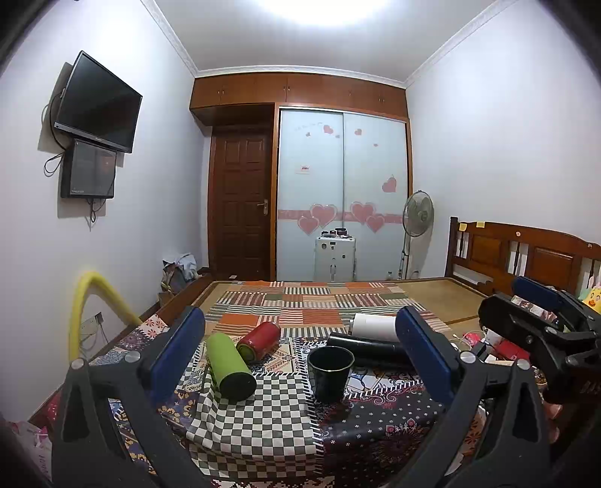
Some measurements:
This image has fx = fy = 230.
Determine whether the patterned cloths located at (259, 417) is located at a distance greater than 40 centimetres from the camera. no
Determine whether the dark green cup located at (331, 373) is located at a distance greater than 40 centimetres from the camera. no
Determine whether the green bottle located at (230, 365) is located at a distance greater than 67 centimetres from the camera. no
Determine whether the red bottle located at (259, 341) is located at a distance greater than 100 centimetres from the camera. no
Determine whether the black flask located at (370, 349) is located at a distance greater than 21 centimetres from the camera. yes
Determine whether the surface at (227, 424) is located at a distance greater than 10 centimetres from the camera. yes
